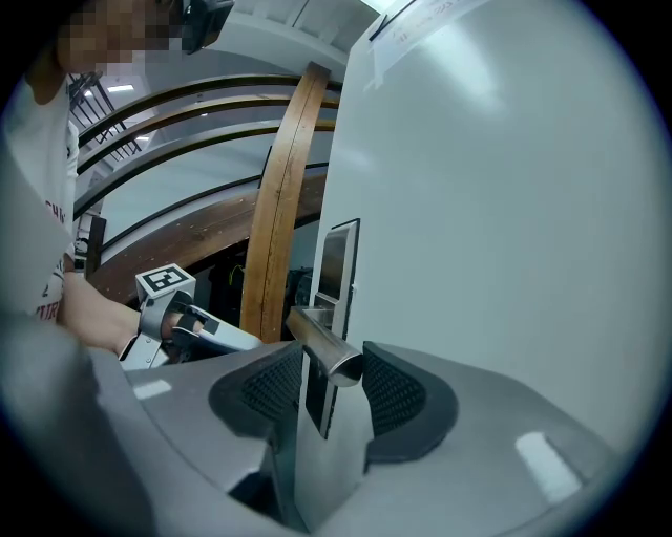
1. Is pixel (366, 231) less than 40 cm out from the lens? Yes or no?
Yes
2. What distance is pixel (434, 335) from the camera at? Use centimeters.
The depth is 9.8 cm.
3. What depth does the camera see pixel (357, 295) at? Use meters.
The depth is 0.181 m.
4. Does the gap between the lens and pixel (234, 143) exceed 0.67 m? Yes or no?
Yes
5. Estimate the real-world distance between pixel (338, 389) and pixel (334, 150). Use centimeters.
roughly 43.5 cm
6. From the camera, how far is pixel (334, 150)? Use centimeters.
29.9 cm or so.
